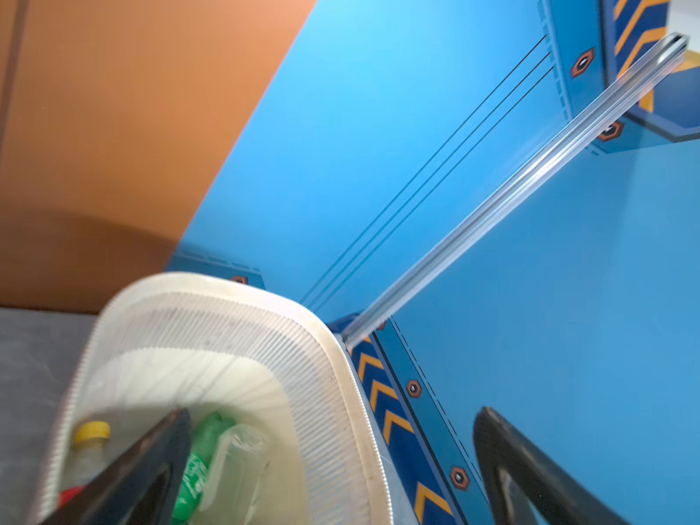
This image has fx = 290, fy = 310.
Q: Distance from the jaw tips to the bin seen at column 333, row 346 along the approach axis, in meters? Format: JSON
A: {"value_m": 0.209}
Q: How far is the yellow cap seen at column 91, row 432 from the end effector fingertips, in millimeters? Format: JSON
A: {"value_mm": 349}
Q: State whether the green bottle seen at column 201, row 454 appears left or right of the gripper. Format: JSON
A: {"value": "left"}
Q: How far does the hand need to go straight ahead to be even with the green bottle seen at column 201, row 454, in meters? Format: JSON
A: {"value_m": 0.161}
